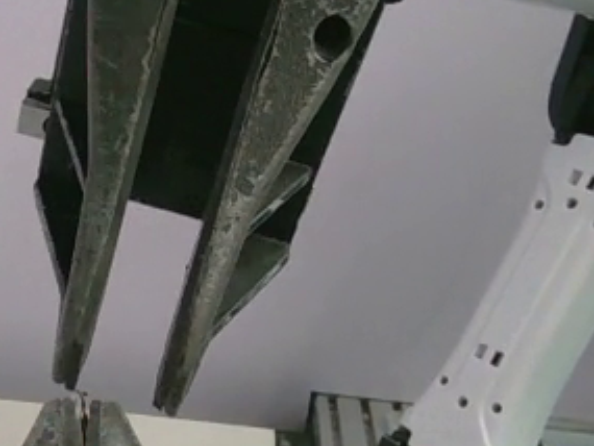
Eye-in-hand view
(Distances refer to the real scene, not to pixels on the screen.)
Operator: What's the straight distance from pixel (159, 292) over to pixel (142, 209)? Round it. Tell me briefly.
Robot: Close to 3 inches.
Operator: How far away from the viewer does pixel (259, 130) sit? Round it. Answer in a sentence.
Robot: I'd say 7 inches.
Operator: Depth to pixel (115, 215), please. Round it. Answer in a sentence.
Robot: Its depth is about 7 inches.
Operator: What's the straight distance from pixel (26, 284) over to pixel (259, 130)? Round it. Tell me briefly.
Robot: Close to 27 inches.
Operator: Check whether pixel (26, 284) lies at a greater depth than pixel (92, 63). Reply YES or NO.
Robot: YES
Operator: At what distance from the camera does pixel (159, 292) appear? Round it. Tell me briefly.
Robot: Estimated at 33 inches.
